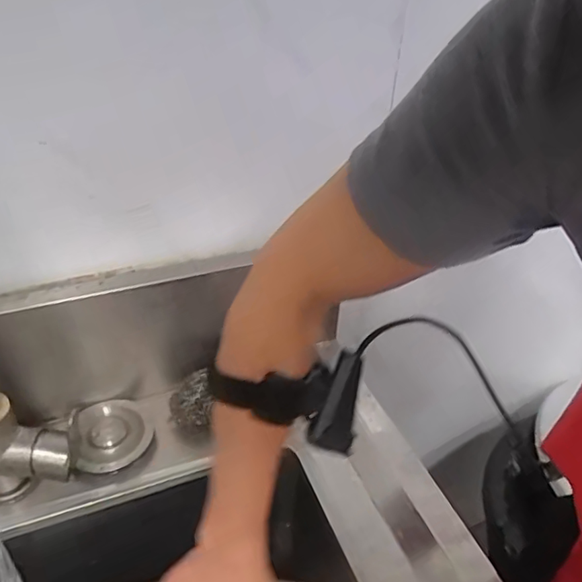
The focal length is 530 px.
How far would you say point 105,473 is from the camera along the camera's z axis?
499mm

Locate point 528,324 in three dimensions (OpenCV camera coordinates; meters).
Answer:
(0.453, 0.065, 1.011)

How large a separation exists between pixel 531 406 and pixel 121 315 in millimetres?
828

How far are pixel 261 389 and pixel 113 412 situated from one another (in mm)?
253

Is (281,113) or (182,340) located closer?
(281,113)

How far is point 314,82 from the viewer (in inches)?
18.94

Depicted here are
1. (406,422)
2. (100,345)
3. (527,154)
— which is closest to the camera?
(527,154)

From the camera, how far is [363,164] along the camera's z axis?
0.908 ft

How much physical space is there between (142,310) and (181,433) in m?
0.13

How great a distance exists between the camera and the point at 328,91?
0.50m

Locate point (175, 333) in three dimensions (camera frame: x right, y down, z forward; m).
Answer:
(-0.118, 0.043, 0.543)

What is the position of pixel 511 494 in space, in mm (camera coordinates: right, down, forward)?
(352, 325, 848)

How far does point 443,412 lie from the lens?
0.99 meters

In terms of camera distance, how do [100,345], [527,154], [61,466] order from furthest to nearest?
[100,345]
[61,466]
[527,154]

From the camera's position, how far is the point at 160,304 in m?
0.52

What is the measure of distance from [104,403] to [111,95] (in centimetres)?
33.5

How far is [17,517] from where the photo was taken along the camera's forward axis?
463 mm

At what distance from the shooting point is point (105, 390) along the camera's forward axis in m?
0.56

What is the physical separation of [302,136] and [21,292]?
29.6 cm

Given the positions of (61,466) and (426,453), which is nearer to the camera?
(61,466)

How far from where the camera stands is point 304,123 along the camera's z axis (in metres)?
0.50

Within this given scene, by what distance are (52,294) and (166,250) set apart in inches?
4.36
